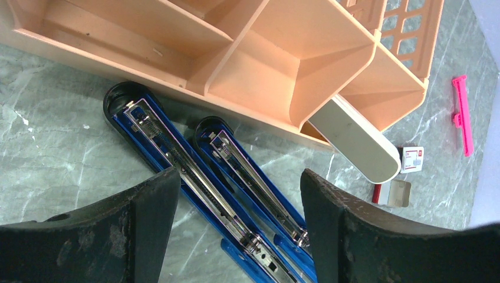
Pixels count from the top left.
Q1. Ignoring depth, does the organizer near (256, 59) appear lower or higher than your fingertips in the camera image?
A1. higher

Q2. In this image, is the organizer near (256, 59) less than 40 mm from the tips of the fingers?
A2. no

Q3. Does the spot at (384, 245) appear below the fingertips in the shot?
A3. yes

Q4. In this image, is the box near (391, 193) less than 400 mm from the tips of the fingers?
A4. yes

